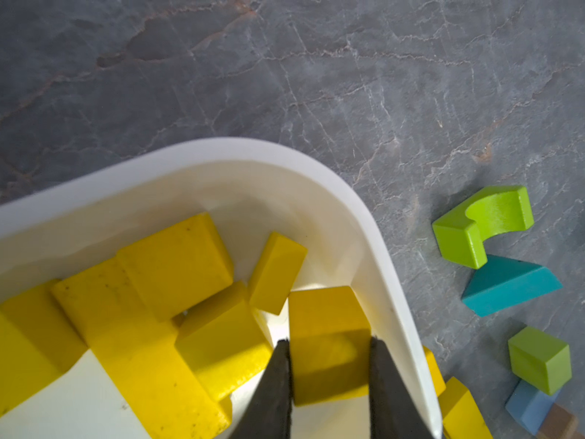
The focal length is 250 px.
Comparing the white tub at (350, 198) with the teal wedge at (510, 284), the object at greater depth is the teal wedge.
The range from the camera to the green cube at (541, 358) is 19.1 cm.
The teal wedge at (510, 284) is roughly 3.5 cm across.
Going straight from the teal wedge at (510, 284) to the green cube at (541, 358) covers 7.3 cm.
